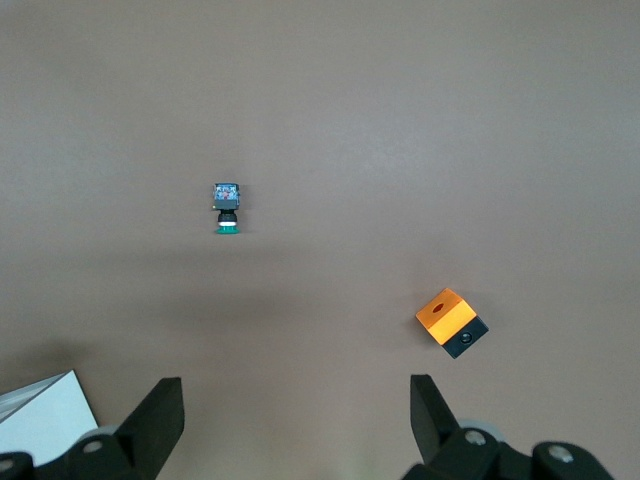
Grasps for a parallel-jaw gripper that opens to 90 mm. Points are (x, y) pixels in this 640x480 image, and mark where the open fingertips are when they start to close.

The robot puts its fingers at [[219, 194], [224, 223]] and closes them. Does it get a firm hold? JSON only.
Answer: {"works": false, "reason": "too_narrow"}

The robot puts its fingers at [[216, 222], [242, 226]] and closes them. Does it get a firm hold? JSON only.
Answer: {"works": true}

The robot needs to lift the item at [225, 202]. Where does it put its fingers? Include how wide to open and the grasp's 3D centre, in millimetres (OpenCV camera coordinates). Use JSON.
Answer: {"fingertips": [[211, 207], [245, 209]], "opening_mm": 55, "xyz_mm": [-150, -53, 618]}

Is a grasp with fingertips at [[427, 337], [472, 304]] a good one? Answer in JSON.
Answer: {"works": true}

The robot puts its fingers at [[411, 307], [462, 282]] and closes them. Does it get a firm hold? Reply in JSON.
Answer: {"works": false, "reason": "slips"}

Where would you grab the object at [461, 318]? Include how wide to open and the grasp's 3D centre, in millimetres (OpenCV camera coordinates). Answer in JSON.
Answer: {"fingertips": [[431, 342], [473, 304]], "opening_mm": 90, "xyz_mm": [207, 131, 615]}

